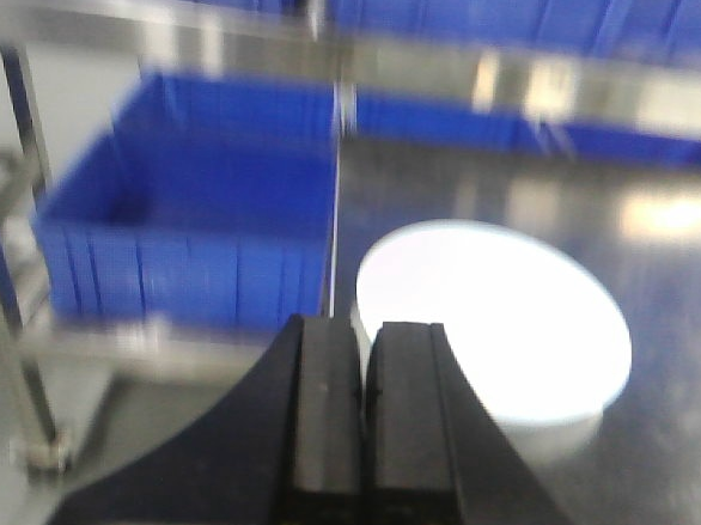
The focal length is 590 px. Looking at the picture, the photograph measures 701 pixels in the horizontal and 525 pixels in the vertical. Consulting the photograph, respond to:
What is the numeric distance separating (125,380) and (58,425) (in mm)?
161

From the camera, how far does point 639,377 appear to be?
407 millimetres

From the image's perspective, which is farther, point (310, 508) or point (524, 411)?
point (524, 411)

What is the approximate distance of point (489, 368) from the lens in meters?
0.393

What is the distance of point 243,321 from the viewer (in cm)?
90.2

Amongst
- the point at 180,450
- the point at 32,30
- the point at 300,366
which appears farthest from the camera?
the point at 32,30

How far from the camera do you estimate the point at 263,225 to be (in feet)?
3.741

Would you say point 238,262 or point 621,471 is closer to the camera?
point 621,471

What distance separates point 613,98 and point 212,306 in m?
0.598

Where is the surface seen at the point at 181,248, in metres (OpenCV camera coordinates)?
(-0.233, -0.020, 0.815)

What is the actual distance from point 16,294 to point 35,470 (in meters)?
0.402

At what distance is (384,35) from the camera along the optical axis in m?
0.612

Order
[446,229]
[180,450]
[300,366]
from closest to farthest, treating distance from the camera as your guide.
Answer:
1. [180,450]
2. [300,366]
3. [446,229]

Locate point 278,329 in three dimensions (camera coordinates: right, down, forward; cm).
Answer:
(-11.1, 10.3, 91.7)

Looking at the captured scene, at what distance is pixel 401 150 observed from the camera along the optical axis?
623 millimetres

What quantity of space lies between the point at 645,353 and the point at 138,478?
0.429m

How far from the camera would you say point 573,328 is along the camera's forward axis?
42.5 centimetres

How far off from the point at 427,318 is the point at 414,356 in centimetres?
32.1

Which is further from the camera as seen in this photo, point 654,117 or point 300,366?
point 654,117

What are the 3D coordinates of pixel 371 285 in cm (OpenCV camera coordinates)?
(1.5, 1.7, 43.4)

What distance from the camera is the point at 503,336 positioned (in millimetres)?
419

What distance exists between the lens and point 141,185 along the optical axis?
1.116 m
